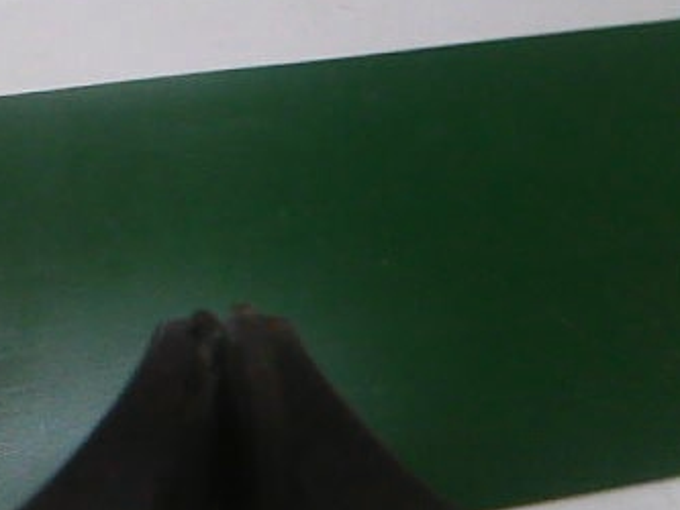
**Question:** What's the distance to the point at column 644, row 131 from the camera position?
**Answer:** 13.5 inches

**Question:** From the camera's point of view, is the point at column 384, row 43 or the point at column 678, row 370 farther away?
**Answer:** the point at column 384, row 43

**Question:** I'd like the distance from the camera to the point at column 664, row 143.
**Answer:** 13.5 inches

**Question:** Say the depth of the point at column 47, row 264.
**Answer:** 11.5 inches

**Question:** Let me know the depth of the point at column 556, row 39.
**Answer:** 13.6 inches

